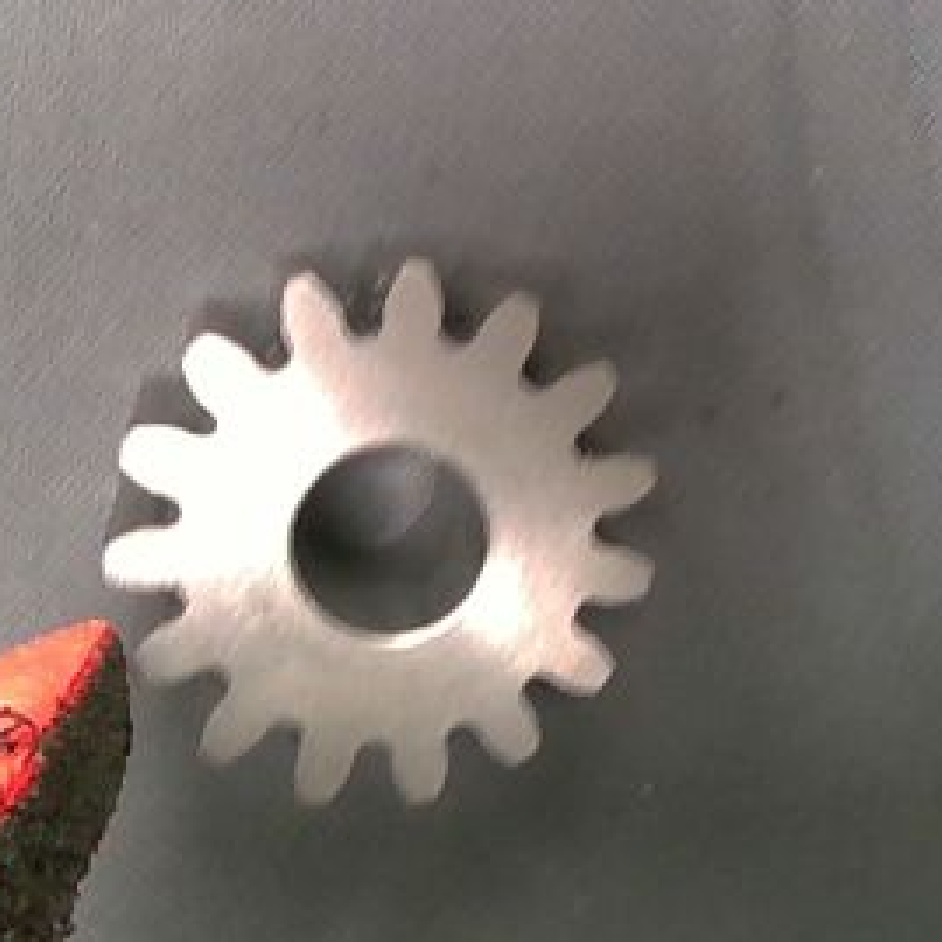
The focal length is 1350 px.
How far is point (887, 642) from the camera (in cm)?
13.9
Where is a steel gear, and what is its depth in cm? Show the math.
Location: (397, 386)
Endpoints: (284, 297), (465, 726)
Span in the image = √((465 − 284)² + (726 − 297)²) = 466 px
Actual span ≈ 4.1 cm
Depth = focal length × actual span ÷ span in the image = 1350 × 4.1 ÷ 466 = 11.9 cm
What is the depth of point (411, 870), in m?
0.132
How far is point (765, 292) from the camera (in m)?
0.133
